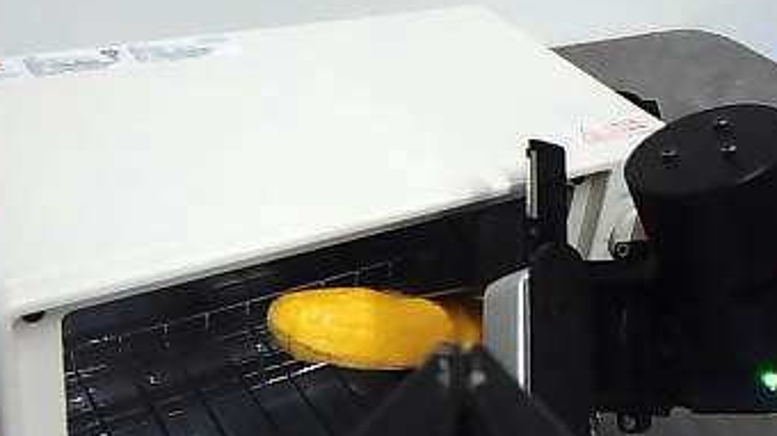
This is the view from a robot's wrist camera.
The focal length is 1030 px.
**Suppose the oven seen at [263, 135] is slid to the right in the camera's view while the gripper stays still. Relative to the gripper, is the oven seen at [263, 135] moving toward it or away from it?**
toward it

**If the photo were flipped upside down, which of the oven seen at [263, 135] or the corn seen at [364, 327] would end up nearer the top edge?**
the corn

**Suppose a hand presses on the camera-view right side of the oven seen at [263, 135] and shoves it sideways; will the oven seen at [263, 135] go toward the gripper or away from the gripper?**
away from the gripper

